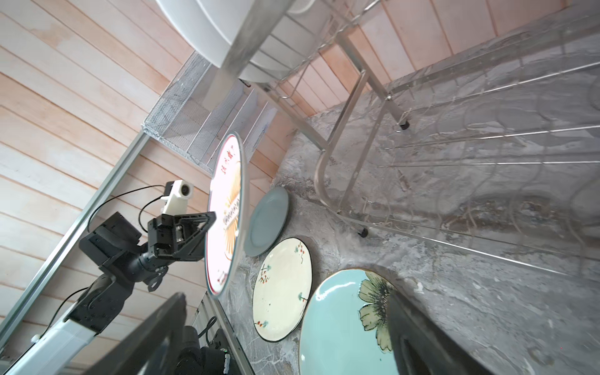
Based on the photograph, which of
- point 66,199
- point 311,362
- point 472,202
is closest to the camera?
point 472,202

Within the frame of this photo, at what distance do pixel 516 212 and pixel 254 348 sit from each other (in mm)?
505

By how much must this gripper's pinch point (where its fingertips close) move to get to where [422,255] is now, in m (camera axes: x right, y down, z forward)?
(0.190, 0.043, 0.201)

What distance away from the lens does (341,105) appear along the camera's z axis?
69.9cm

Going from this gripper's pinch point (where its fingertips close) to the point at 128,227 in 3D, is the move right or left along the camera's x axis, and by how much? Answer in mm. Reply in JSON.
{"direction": "left", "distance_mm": 282}

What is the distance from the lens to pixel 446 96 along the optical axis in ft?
1.30

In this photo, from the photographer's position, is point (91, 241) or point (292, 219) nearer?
point (91, 241)

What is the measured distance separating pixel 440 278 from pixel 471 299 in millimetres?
34

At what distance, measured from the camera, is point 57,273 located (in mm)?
576

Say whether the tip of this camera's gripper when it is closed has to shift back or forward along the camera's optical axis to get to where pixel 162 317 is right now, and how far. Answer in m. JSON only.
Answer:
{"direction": "back", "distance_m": 0.024}

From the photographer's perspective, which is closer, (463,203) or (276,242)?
(463,203)

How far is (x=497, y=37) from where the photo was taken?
0.38 meters

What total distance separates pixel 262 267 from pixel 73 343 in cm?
35.4

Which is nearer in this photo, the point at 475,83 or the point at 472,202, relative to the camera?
the point at 472,202

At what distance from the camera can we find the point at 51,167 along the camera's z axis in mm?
572

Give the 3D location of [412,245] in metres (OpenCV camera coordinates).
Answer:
(0.186, 0.085, 0.314)

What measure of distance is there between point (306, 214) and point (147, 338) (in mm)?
499

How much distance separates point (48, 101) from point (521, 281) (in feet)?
3.29

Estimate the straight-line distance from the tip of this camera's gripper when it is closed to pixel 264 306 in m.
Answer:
0.44

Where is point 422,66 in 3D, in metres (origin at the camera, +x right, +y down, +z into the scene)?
(0.324, -0.264, 0.500)

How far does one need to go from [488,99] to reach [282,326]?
0.52 metres

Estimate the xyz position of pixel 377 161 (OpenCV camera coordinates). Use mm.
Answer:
(193, -47, 449)

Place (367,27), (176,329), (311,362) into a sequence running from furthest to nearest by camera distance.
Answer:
1. (367,27)
2. (311,362)
3. (176,329)

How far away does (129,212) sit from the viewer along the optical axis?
0.66 m

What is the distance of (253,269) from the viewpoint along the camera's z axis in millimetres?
621

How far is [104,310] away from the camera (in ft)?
1.14

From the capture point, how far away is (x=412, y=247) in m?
0.31
